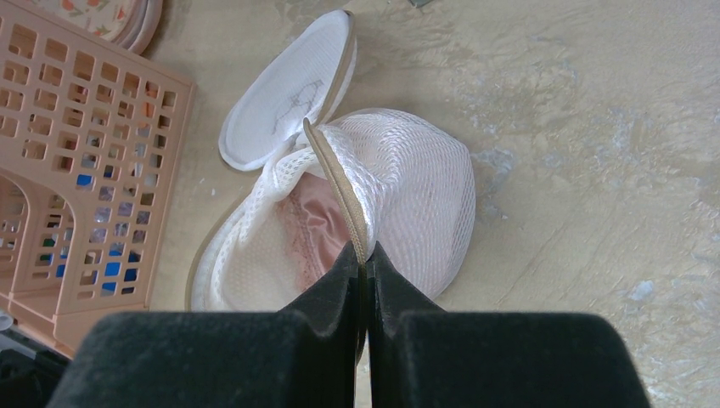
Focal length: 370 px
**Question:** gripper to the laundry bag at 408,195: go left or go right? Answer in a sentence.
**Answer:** Aligning the TCP with the laundry bag at 408,195 requires a shift to the right.

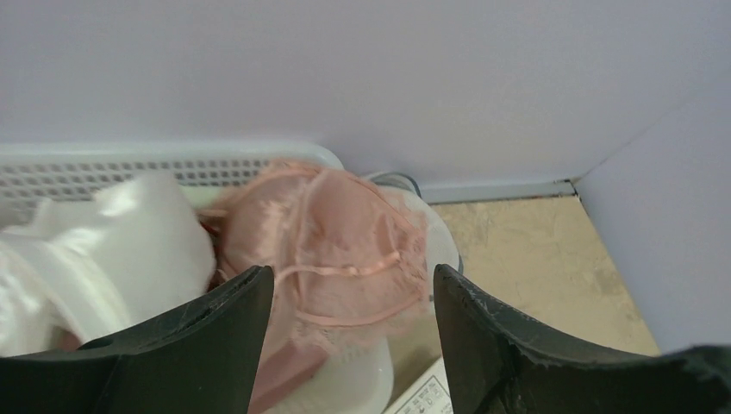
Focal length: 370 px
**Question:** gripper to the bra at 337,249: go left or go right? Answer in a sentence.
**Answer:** Aligning the TCP with the bra at 337,249 requires a shift to the left.

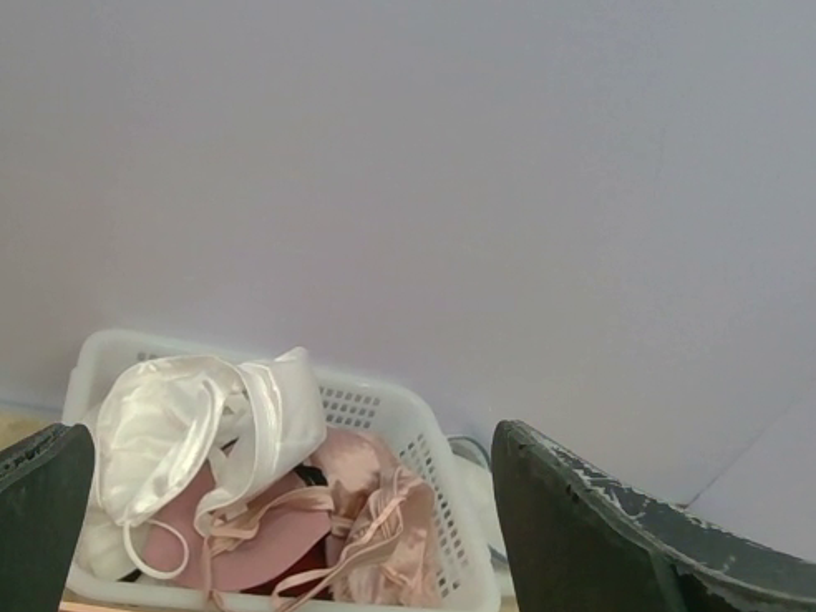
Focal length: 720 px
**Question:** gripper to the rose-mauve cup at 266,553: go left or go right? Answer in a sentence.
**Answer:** Aligning the TCP with the rose-mauve cup at 266,553 requires a shift to the left.

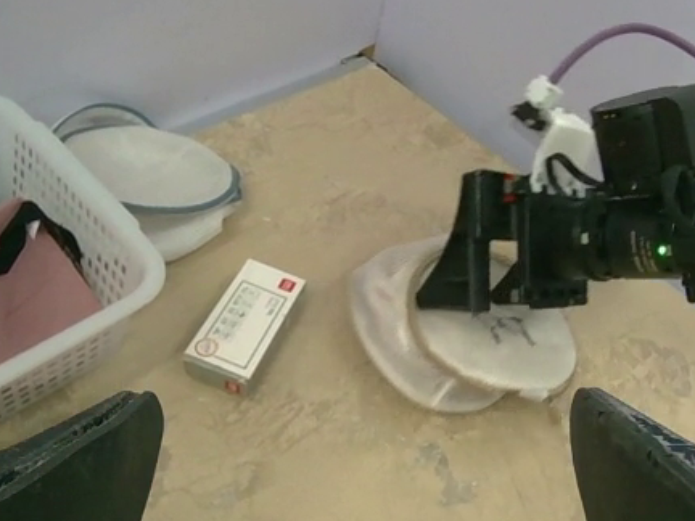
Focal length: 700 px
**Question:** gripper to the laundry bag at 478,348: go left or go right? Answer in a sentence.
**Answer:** Aligning the TCP with the laundry bag at 478,348 requires a shift to the right.

